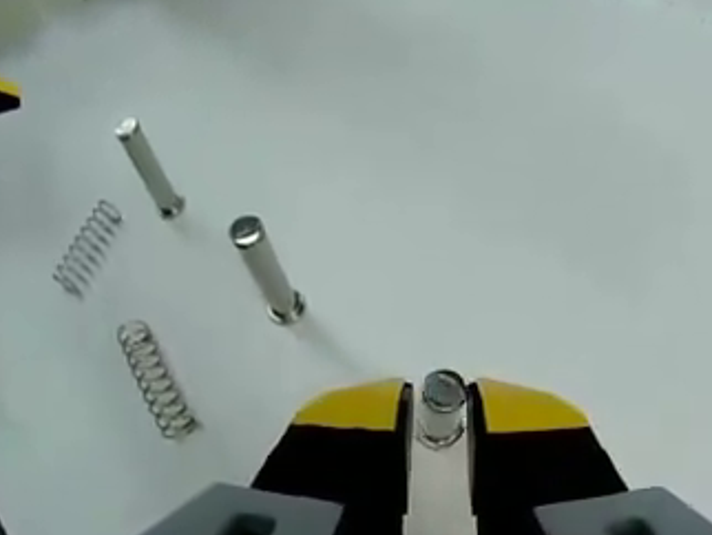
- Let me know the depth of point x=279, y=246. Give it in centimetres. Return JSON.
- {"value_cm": 21.7}
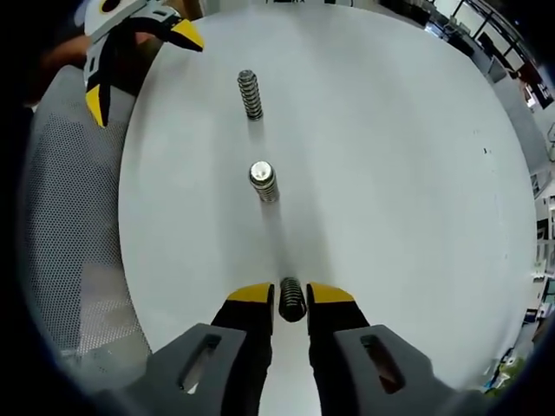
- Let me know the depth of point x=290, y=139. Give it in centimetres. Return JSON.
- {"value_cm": 16.5}
